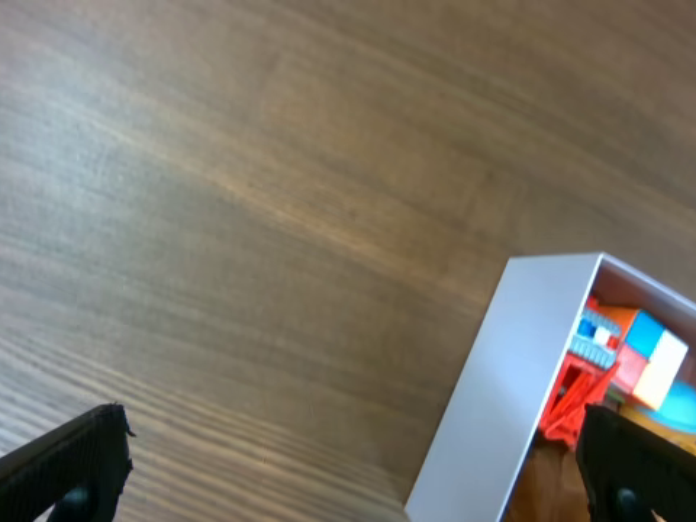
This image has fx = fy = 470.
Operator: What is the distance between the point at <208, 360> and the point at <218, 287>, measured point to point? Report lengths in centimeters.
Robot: 4.5
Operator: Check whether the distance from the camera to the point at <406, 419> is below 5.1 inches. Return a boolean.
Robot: False
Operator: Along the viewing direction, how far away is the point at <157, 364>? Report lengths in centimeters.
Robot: 28.5
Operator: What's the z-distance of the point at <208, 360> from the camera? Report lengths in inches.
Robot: 11.5
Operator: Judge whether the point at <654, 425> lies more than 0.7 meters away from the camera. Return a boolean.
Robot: False
